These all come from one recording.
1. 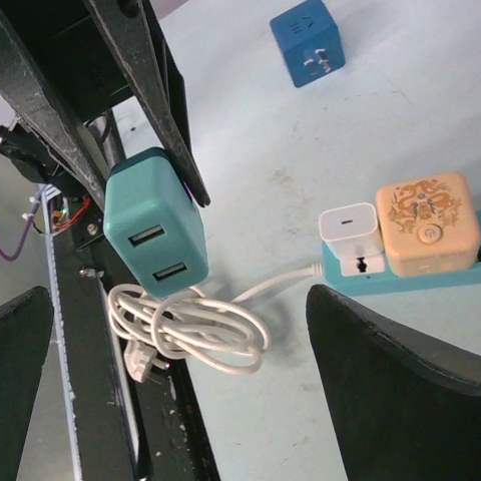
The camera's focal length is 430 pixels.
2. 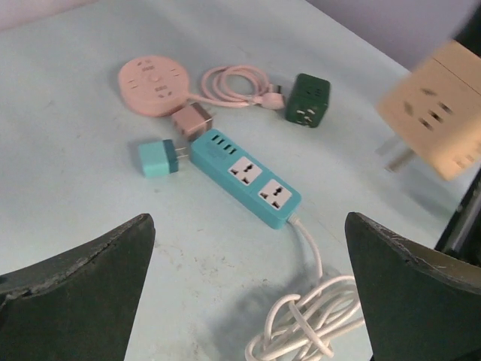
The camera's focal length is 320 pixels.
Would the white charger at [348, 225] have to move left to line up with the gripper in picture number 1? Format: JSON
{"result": true}

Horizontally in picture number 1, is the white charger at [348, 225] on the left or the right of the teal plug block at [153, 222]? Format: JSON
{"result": "right"}

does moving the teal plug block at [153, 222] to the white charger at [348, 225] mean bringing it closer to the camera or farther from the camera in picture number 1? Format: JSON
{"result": "farther"}

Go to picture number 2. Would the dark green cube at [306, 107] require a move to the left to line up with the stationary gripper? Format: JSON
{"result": true}

